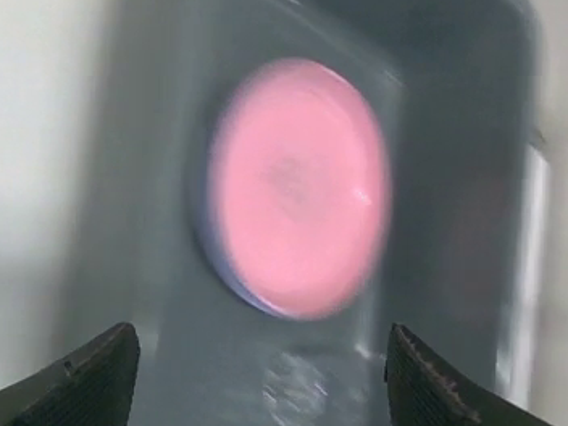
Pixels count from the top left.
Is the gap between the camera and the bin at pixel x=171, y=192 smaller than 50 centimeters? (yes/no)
yes

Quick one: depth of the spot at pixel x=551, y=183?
roughly 93.3 centimeters

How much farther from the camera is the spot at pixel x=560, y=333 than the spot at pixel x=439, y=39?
roughly 28.9 centimeters

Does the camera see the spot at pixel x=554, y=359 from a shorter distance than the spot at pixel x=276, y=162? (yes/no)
no

